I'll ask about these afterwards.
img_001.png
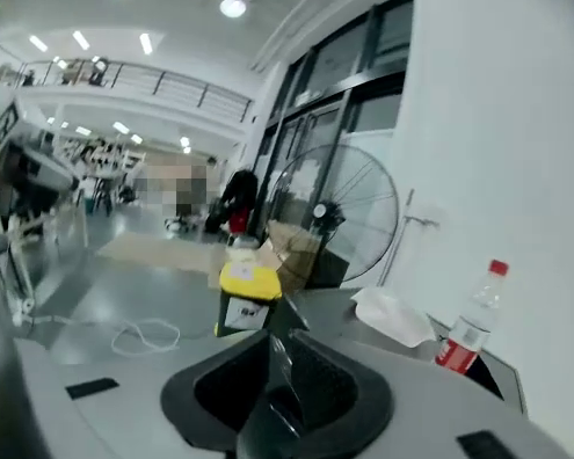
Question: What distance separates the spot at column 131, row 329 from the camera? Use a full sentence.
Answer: By my estimate, the spot at column 131, row 329 is 2.8 feet from the camera.

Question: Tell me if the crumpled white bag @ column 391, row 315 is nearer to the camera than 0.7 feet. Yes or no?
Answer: no

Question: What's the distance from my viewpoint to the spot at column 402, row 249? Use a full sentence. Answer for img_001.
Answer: The photo places the spot at column 402, row 249 at a depth of 2.7 feet.

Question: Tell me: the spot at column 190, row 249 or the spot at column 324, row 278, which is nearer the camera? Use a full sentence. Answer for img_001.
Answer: In the depth comparison of the spot at column 190, row 249 and the spot at column 324, row 278, the closer one is the spot at column 324, row 278.

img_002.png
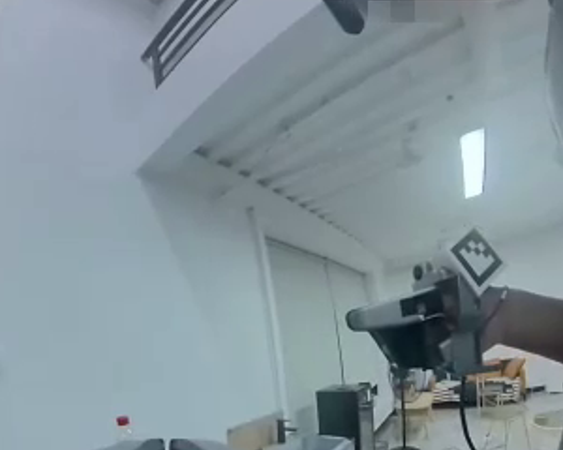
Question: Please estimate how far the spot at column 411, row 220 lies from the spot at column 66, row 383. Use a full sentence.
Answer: As the crow flies, the spot at column 411, row 220 to the spot at column 66, row 383 is 14.0 feet.

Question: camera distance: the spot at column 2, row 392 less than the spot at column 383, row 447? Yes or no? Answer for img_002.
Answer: yes

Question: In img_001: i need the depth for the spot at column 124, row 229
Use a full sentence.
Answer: The camera is separated from the spot at column 124, row 229 by 7.4 feet.

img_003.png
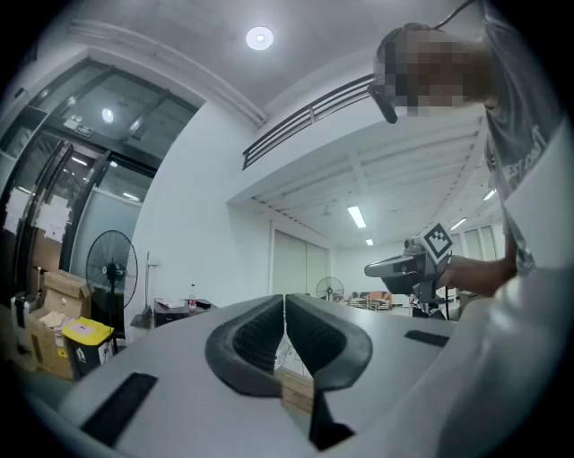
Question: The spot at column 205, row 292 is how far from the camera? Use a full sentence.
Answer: The spot at column 205, row 292 lies at roughly 5.4 feet from the camera.

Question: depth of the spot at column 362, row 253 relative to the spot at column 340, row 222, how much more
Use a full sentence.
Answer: The spot at column 362, row 253 is more remote from the camera than the spot at column 340, row 222 by 5.5 feet.

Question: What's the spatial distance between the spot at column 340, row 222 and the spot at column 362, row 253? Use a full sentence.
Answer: The segment joining the spot at column 340, row 222 and the spot at column 362, row 253 has a length of 8.7 feet.

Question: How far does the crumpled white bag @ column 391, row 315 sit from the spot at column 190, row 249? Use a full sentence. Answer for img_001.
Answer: The crumpled white bag @ column 391, row 315 lies at a distance from the spot at column 190, row 249 of about 9.0 feet.

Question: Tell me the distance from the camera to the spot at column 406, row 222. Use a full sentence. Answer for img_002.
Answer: Along the camera's viewing axis, the spot at column 406, row 222 is 13.6 feet out.

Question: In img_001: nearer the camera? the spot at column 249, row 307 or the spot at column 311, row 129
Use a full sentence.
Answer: Comparing how far the spot at column 249, row 307 and the spot at column 311, row 129 are from the camera, the nearer is the spot at column 249, row 307.

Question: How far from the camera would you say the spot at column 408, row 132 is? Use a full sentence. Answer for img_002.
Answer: The estimated depth of the spot at column 408, row 132 from the camera is 7.7 feet.

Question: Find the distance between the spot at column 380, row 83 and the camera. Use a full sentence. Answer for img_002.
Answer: The spot at column 380, row 83 appears at a camera distance of 6.2 feet.

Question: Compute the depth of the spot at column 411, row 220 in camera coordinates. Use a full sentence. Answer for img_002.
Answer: The range from the camera to the spot at column 411, row 220 is 13.4 feet.

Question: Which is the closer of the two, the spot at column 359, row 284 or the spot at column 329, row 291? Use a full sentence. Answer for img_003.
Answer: Of the spot at column 359, row 284 and the spot at column 329, row 291, the lower depth value goes to the spot at column 329, row 291.

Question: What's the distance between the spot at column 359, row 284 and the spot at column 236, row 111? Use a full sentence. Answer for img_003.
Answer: A string stretched from the spot at column 359, row 284 to the spot at column 236, row 111 would measure 23.3 feet.

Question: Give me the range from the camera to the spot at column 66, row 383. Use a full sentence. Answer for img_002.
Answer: The spot at column 66, row 383 is at a depth of 2.6 feet.

